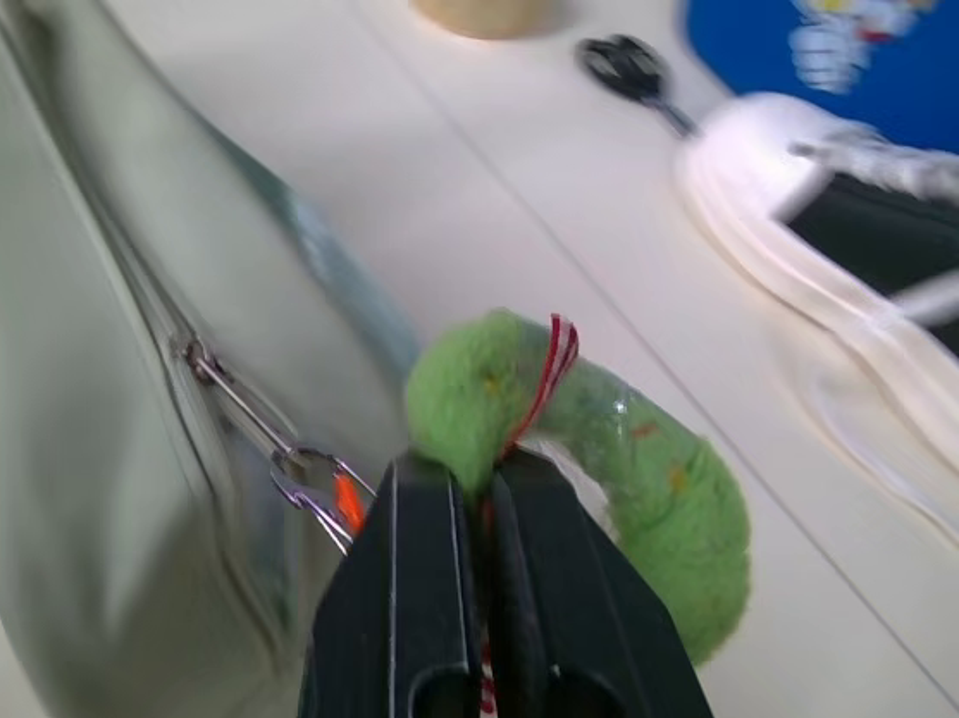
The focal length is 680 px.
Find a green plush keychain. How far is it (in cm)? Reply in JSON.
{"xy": [479, 391], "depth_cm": 8.7}
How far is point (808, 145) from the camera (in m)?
0.36
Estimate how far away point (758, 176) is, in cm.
36.6
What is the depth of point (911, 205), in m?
0.32
